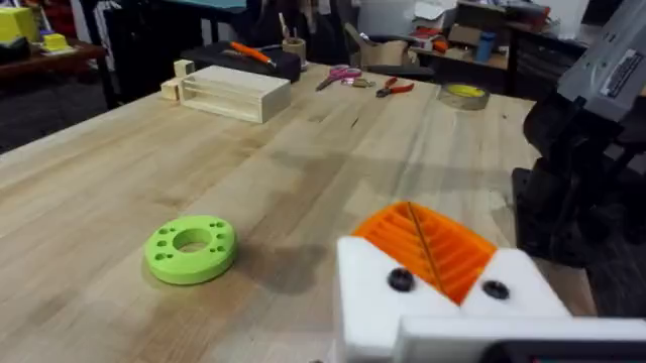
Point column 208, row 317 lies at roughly 324 millimetres from the camera.
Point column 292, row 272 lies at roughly 373 millimetres from the camera.
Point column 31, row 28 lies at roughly 1321 millimetres from the camera.
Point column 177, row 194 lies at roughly 475 millimetres from the camera.
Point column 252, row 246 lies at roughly 402 millimetres from the camera.
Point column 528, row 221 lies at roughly 451 millimetres from the camera.
